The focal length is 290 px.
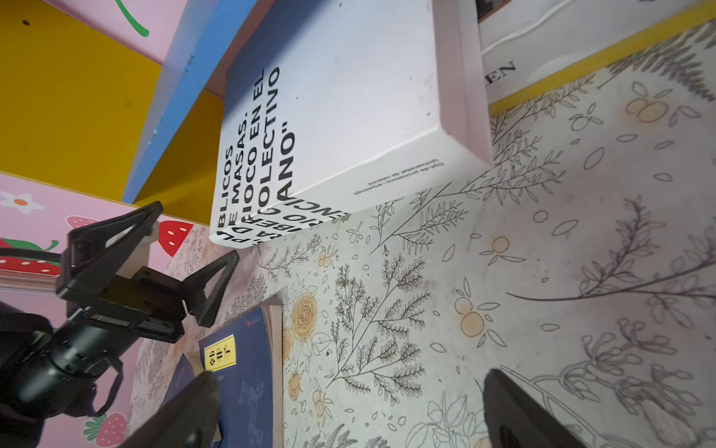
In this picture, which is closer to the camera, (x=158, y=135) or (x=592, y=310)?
(x=592, y=310)

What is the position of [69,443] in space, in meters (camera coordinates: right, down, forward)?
(-0.645, 0.458, 0.622)

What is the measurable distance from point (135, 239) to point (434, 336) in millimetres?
226

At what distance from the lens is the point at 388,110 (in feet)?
0.371

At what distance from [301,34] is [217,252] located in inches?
15.51

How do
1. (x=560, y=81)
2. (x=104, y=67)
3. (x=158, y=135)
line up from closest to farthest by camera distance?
(x=560, y=81) < (x=158, y=135) < (x=104, y=67)

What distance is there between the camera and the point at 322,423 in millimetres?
216

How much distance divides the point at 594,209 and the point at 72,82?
52.4 centimetres

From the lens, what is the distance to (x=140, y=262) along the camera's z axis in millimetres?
254

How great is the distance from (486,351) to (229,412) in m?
0.284

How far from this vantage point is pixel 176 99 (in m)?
0.176

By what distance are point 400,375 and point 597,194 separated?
0.140m

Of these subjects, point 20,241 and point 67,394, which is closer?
point 67,394

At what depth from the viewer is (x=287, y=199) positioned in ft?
0.513

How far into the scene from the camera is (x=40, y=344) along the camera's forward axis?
0.232 m

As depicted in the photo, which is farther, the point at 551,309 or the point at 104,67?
the point at 104,67

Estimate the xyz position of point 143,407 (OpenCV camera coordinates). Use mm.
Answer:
(-446, 356, 582)

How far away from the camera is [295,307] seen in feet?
0.913

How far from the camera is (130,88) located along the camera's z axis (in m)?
0.382

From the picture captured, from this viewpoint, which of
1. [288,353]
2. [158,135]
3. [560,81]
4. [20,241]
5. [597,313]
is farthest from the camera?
[20,241]

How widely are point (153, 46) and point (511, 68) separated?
1.569 feet

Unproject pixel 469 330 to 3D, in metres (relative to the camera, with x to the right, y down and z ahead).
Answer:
(0.061, 0.055, 0.159)

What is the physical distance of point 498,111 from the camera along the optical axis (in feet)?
0.582
